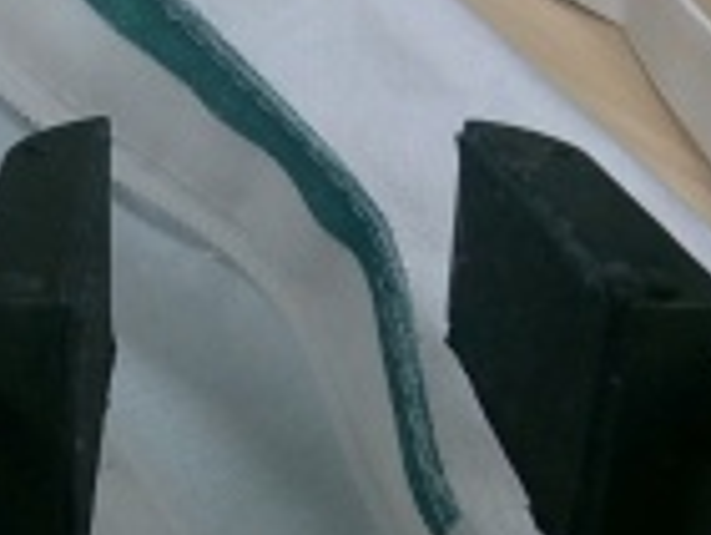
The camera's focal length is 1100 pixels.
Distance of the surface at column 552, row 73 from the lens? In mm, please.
The surface at column 552, row 73 sits about 286mm away.
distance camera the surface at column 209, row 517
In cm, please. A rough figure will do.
I'd estimate 15cm.
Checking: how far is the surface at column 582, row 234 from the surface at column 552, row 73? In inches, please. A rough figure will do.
Best guess: 8in.
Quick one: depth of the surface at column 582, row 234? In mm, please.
It's 85mm away.
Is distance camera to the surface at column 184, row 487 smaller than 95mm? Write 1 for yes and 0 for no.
0
